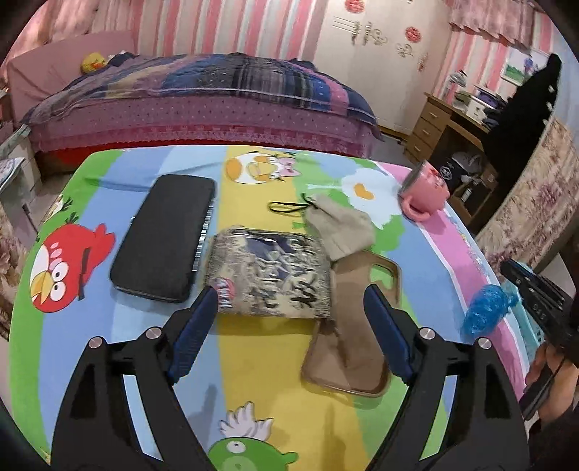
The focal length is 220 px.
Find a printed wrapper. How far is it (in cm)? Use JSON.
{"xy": [270, 272], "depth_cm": 17.5}
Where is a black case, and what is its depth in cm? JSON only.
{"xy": [165, 237], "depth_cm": 18.4}
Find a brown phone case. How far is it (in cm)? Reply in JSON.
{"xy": [356, 326], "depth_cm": 17.7}
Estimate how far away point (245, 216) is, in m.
0.243
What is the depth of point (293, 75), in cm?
85.9
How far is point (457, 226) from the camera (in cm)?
33.0
